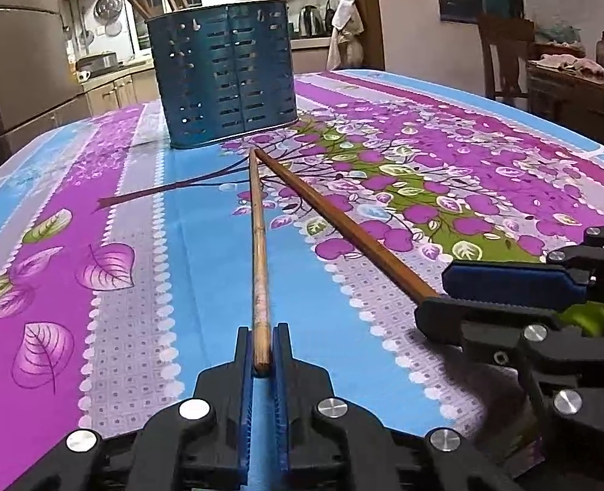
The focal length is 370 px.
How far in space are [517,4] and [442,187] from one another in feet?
8.116

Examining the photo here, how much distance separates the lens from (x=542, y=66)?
0.958m

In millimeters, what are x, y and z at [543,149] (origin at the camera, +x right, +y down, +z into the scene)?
(240, -91, 297)

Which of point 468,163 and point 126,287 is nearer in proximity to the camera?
point 126,287

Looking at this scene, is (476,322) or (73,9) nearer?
(476,322)

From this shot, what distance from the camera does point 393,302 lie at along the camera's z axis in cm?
15.2

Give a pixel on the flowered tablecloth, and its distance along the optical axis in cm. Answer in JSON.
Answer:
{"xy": [23, 251], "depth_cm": 21.1}

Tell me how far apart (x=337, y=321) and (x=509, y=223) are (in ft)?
0.423

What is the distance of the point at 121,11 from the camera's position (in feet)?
8.784

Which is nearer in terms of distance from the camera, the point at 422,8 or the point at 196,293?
the point at 196,293

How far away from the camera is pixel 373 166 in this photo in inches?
10.85

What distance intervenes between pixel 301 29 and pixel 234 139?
1941 millimetres

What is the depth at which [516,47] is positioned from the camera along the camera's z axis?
5.300 ft

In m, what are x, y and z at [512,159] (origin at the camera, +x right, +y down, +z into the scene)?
(0.184, -0.072, 0.277)

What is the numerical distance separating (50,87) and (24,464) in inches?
48.32

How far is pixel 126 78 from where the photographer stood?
8.160 ft

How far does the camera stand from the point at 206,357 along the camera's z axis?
132 millimetres

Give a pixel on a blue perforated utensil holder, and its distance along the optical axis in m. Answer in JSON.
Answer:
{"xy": [226, 78], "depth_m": 0.335}

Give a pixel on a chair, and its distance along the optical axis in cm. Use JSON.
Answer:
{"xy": [504, 57], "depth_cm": 165.2}

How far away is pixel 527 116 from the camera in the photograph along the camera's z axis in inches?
16.34
